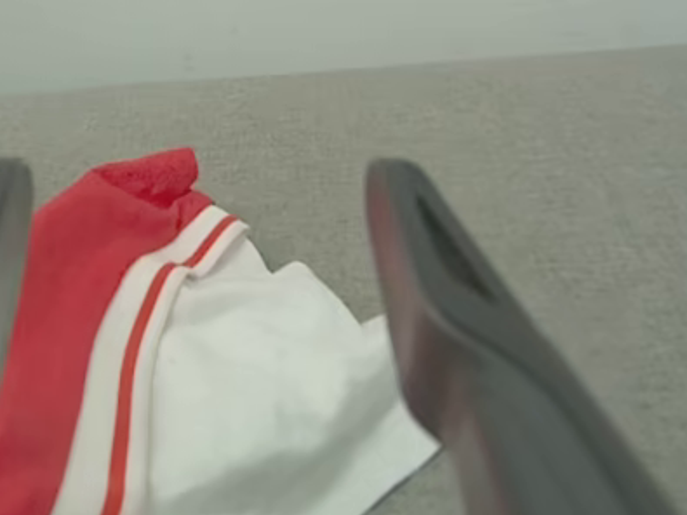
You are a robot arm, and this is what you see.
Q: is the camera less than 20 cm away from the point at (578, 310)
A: nope
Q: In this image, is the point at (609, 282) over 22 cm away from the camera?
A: yep
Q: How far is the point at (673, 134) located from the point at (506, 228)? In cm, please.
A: 11 cm
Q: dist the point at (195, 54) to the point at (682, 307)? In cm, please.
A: 43 cm
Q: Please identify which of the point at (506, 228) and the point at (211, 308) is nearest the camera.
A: the point at (211, 308)
